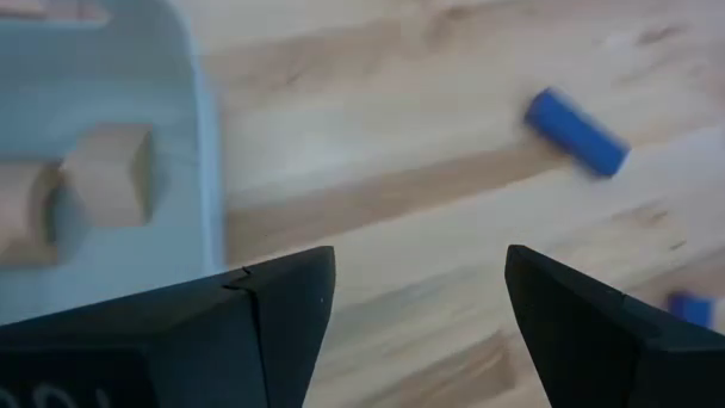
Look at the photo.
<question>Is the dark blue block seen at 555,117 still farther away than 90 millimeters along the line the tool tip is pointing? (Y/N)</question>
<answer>Y</answer>
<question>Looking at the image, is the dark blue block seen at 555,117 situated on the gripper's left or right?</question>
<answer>right</answer>
